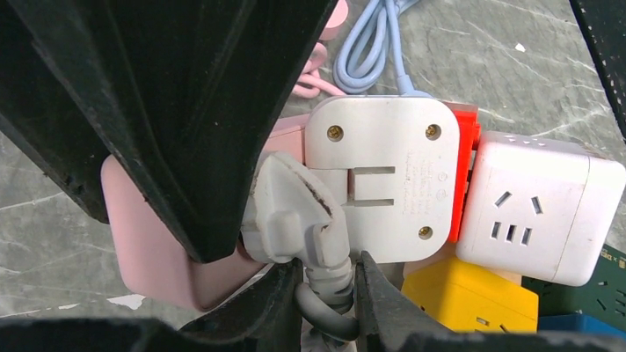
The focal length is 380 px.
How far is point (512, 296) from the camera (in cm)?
19.7
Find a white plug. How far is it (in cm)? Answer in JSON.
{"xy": [546, 188], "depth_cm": 15.6}
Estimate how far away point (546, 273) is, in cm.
16.6
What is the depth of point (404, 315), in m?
0.085
